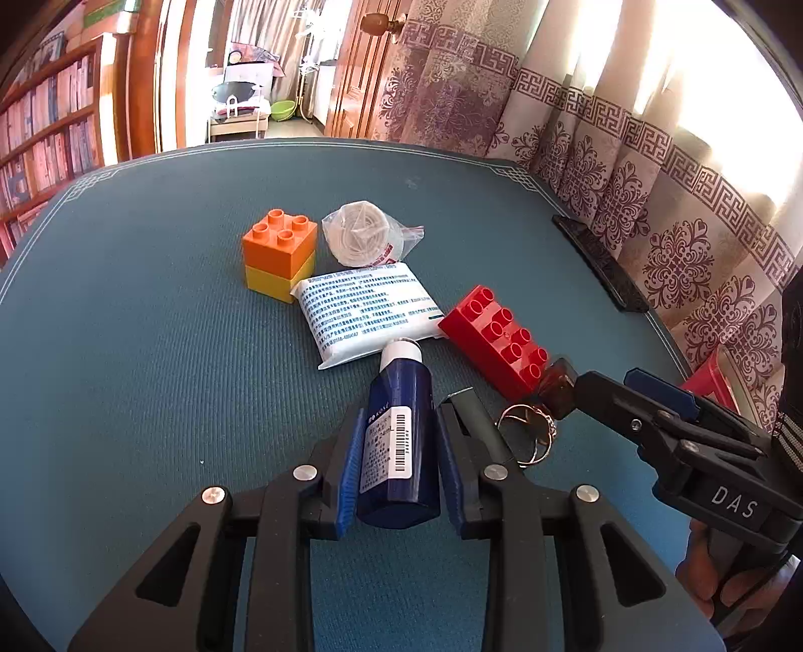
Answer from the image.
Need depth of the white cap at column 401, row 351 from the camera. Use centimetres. 14.3 centimetres
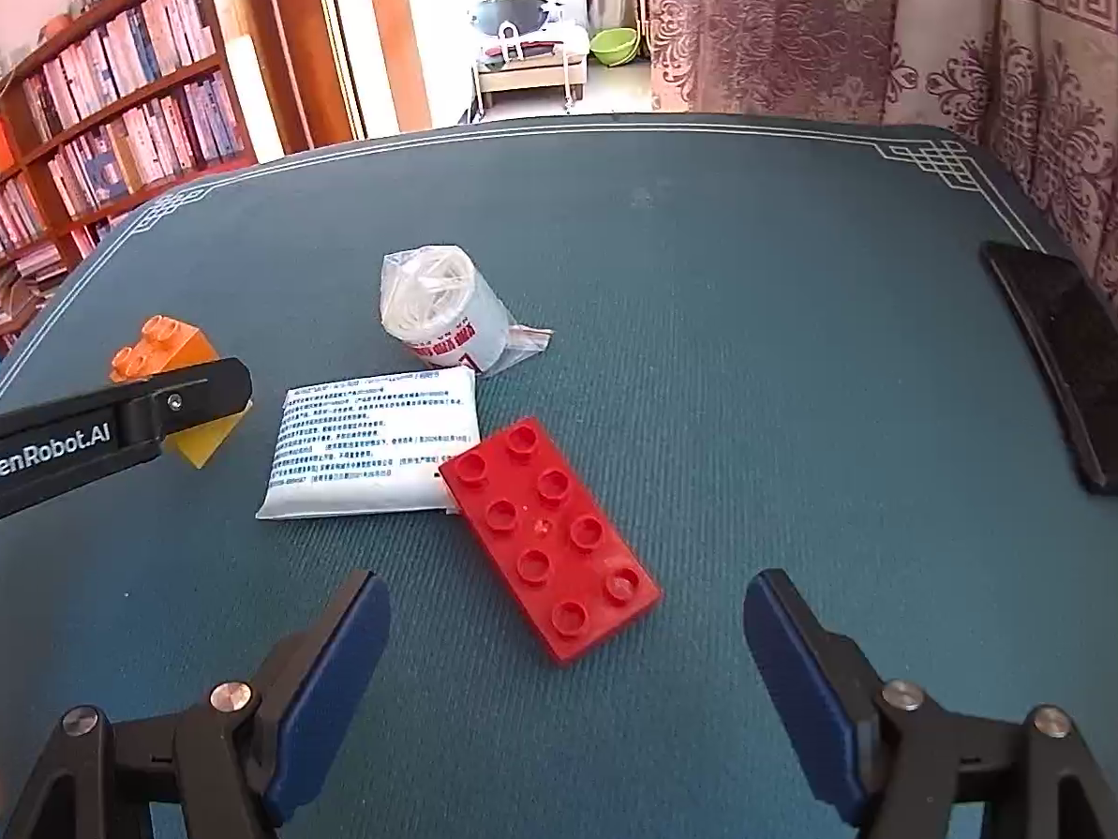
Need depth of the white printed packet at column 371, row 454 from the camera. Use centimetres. 17.9 centimetres
